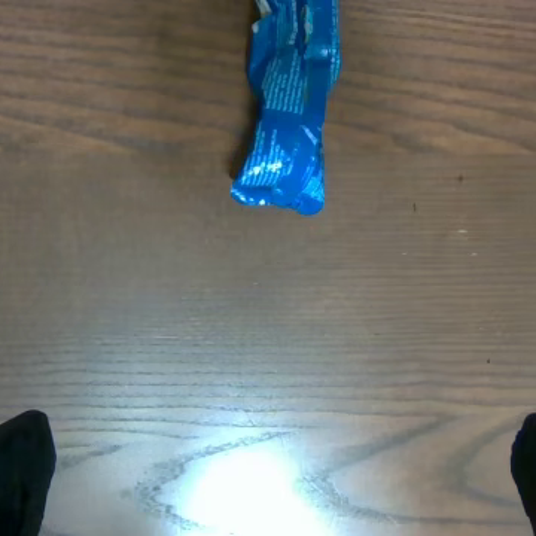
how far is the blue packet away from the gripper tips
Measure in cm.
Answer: 24.8 centimeters
